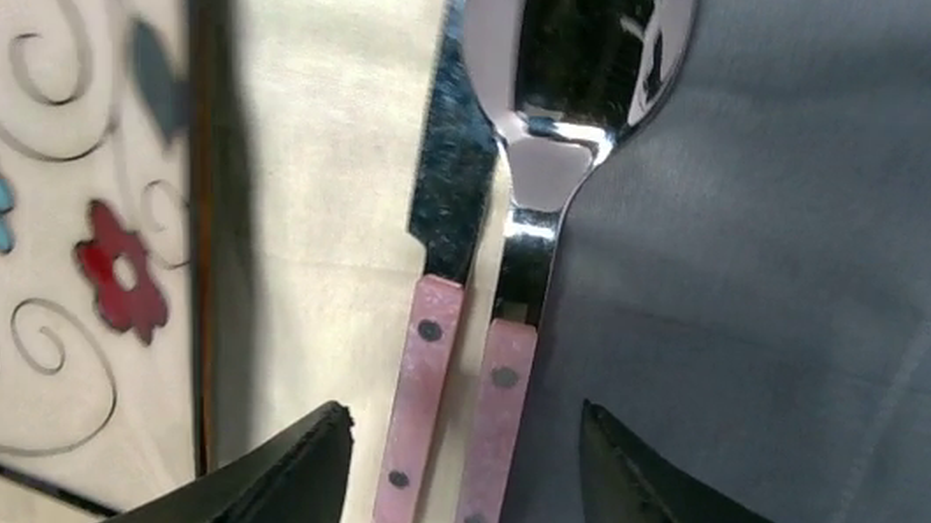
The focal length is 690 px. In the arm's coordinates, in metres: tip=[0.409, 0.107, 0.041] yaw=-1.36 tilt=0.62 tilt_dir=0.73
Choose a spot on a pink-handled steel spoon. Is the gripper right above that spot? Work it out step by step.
Pink-handled steel spoon: at (527, 246)
Going straight down, the gripper lands at: (491, 387)
Offset right in the image ~ 0.009 m
Offset up in the image ~ 0.035 m
Image right, in the arm's axes = (cos(yaw), sin(yaw)) = (cos(-1.36), sin(-1.36)) = (0.209, -0.978)
Image up, in the arm's axes = (-sin(yaw), cos(yaw)) = (0.978, 0.209)
Move = offset right * image right + offset up * image up = 0.009 * (0.209, -0.978) + 0.035 * (0.978, 0.209) = (0.036, -0.001) m
New position = tip + move = (0.409, 0.107) + (0.036, -0.001) = (0.445, 0.106) m
Length of the move = sqrt(0.036**2 + (-0.001)**2) = 0.036 m
Lined up (within 0.02 m)? 0.036 >= 0.02, so no
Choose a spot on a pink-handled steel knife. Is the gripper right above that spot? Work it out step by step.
Pink-handled steel knife: at (431, 299)
Going straight down, the gripper lands at: (491, 387)
Offset right in the image ~ -0.016 m
Offset up in the image ~ 0.021 m
Image right, in the arm's axes = (cos(yaw), sin(yaw)) = (cos(-1.36), sin(-1.36)) = (0.209, -0.978)
Image up, in the arm's axes = (-sin(yaw), cos(yaw)) = (0.978, 0.209)
Move = offset right * image right + offset up * image up = -0.016 * (0.209, -0.978) + 0.021 * (0.978, 0.209) = (0.017, 0.020) m
New position = tip + move = (0.409, 0.107) + (0.017, 0.020) = (0.426, 0.127) m
Length of the move = sqrt(0.017**2 + 0.020**2) = 0.026 m
Lined up (within 0.02 m)? 0.026 >= 0.02, so no
